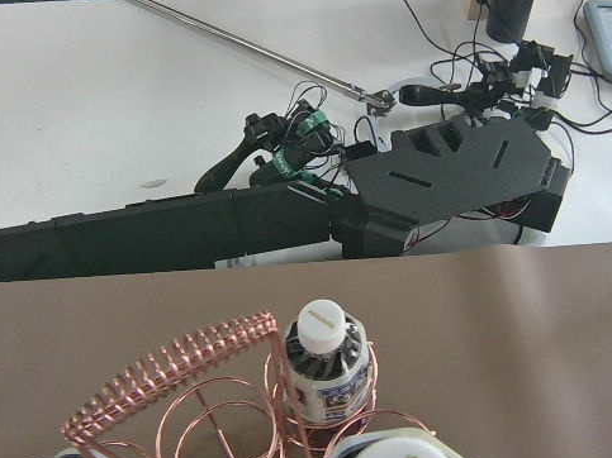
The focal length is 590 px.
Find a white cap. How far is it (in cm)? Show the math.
Position in the image: (321, 323)
Endpoints: (321, 300), (321, 353)
Span in pixels = 353 - 300 = 53 px
Physical span ≈ 3.3 cm
Distance = focal length * physical span / span in pixels = 590 * 3.3 / 53 = 36.7 cm
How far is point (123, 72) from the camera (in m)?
0.982
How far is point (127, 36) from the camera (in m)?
1.045
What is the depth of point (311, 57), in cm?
102.6
